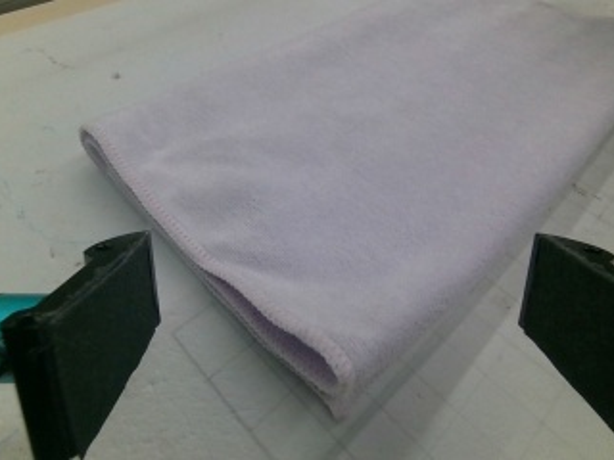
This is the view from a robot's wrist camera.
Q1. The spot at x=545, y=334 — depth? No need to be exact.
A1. 90 millimetres.

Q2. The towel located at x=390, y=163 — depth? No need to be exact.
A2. 213 millimetres.

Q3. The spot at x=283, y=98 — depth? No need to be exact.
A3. 234 millimetres.

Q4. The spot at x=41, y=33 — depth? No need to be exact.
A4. 289 millimetres.

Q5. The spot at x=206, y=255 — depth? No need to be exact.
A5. 168 millimetres.

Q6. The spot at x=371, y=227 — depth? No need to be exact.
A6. 187 millimetres.

